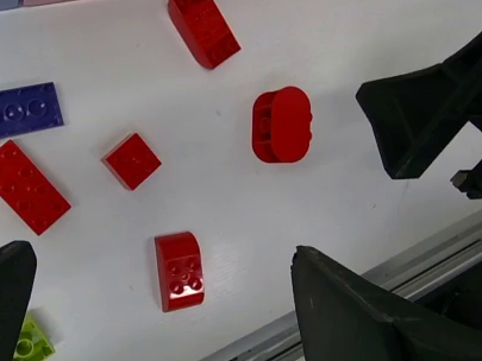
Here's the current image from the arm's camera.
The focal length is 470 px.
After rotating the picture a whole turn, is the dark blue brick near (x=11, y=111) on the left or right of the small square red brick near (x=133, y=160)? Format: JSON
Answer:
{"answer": "left"}
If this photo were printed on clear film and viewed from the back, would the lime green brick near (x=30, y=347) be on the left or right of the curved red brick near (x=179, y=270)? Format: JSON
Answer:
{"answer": "right"}
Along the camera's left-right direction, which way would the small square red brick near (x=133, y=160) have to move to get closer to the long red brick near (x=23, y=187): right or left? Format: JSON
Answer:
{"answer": "left"}
